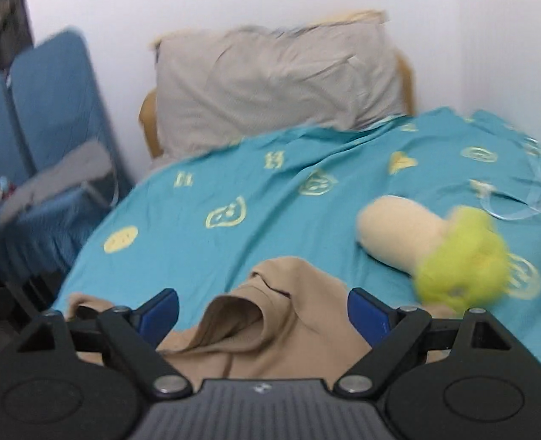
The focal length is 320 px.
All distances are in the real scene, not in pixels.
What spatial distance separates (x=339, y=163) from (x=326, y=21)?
490 mm

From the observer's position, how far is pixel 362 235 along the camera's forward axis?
14.74 inches

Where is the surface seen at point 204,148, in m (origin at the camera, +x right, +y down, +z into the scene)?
(-0.169, -0.184, 0.788)

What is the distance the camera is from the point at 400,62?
2.623 feet

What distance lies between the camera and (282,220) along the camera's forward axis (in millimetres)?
478

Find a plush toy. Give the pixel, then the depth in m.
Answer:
[437,244], 0.285 m

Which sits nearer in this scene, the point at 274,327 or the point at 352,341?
the point at 352,341

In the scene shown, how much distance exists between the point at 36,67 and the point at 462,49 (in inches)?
61.49

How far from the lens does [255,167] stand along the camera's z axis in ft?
2.115

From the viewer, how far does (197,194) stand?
602 mm

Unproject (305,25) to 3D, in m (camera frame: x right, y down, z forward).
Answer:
(0.105, -0.566, 0.794)

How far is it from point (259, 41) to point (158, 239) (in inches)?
23.93

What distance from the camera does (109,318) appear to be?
84 mm

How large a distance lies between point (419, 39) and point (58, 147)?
53.96 inches

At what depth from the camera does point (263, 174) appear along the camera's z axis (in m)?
0.605

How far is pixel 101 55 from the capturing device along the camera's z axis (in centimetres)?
89.0

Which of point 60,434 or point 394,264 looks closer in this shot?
point 60,434

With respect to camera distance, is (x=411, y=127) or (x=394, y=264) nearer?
(x=394, y=264)

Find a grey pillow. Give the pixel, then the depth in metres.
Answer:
(276,82), 0.743 metres
